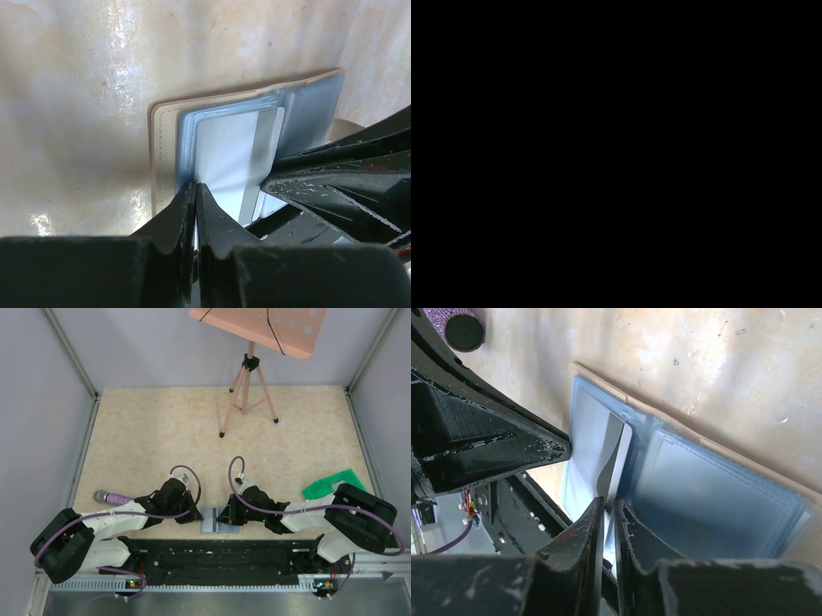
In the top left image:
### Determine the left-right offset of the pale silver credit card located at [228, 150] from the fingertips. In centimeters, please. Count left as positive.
-1.9

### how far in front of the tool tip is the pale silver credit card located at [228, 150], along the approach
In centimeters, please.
1.9

